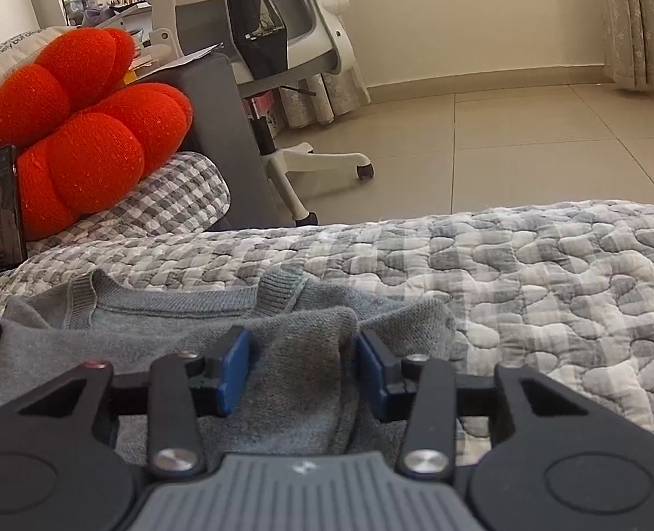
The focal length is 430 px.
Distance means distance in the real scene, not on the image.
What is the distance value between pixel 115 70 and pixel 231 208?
0.334m

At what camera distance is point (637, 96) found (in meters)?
1.392

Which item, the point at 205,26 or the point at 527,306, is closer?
the point at 527,306

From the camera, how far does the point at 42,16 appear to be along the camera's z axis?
1027 mm

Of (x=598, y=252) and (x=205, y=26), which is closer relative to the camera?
(x=598, y=252)

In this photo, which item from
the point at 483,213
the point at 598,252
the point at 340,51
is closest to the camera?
the point at 598,252

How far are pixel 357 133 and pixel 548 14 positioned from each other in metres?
1.111

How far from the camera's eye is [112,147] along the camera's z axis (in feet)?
1.498

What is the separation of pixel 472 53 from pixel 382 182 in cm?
103.4

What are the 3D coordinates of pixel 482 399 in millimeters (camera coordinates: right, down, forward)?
(34, 29, 86)

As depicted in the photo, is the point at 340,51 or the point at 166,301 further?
the point at 340,51

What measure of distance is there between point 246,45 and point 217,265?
762 millimetres

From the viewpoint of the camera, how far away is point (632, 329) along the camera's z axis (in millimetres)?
156

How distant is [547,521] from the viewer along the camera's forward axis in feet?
0.144

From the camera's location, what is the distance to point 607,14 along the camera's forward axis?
4.335ft

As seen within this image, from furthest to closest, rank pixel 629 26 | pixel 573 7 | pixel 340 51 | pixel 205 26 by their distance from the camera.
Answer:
pixel 573 7
pixel 629 26
pixel 340 51
pixel 205 26

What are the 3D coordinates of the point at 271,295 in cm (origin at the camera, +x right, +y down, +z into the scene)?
(-3.0, 1.7, 23.3)

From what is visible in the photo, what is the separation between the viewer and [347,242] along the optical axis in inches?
10.73

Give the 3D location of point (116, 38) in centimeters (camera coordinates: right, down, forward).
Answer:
(-33.4, -35.9, 55.1)

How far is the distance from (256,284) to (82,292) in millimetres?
149

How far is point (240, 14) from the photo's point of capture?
0.826m

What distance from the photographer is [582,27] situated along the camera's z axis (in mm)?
1506

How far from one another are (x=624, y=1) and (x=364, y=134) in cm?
131.7
